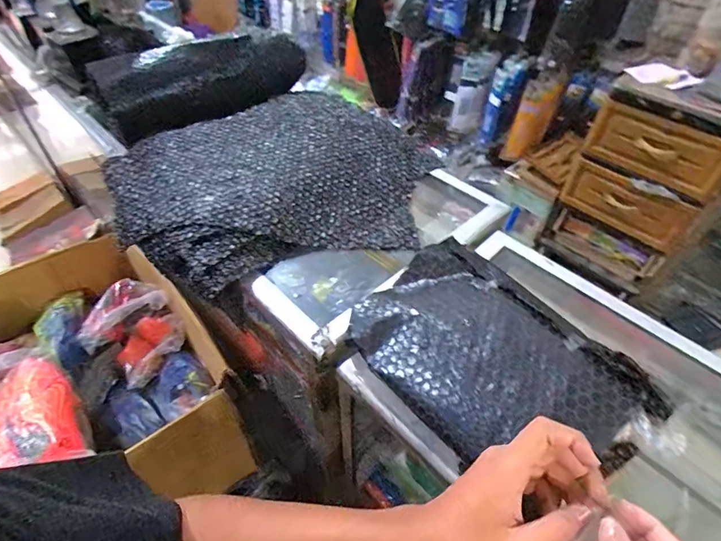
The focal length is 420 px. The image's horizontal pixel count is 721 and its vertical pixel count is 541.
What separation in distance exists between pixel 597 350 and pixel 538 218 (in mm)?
1456

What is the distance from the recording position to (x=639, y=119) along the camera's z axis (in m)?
1.306

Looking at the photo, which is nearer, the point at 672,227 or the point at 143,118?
the point at 143,118

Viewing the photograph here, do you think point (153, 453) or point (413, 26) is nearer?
point (153, 453)

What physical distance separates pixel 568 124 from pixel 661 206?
2.019 feet

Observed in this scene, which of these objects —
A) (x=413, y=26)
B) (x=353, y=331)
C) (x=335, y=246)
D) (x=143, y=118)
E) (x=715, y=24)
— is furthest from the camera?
(x=413, y=26)

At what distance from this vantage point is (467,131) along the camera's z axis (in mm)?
2174

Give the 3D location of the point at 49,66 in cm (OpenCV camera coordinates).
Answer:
(-73.6, -48.2, 99.3)

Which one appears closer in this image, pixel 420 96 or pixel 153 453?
pixel 153 453

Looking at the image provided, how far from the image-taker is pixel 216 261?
1.966 ft

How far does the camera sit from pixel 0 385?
76.7 cm

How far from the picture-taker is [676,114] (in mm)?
1249

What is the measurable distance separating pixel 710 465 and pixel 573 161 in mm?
1163

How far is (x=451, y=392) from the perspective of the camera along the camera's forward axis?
449mm

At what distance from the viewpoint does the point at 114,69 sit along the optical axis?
776 mm

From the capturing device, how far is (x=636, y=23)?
61.45 inches

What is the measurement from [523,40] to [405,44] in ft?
2.400

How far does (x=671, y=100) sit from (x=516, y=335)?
123.1cm

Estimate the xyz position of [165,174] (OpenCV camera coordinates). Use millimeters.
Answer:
(-322, -159, 694)

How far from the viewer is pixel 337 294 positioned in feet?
2.175

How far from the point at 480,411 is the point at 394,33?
7.261 ft

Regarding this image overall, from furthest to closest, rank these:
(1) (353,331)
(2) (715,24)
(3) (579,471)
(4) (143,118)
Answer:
(2) (715,24) → (4) (143,118) → (1) (353,331) → (3) (579,471)

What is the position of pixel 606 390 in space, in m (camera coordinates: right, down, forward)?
(0.237, 0.116, 0.412)
